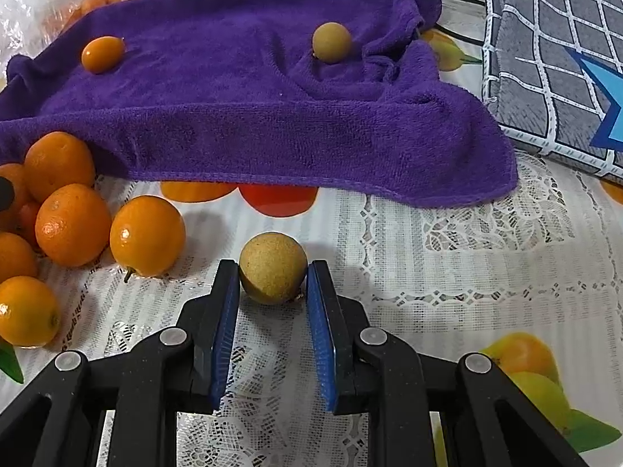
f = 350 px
**Question:** Please state how far the small tan fruit @ (272, 270) has to travel left/right, up/down and forward/back, in directions relative to the camera, to get to the purple terry-cloth towel @ (244, 115).
**Answer:** 0.012 meters to the left, 0.058 meters up, 0.032 meters forward

**Question:** Is the small tan fruit @ (272, 270) narrower than 0.05 meters or not? (yes/no)
**Answer:** yes

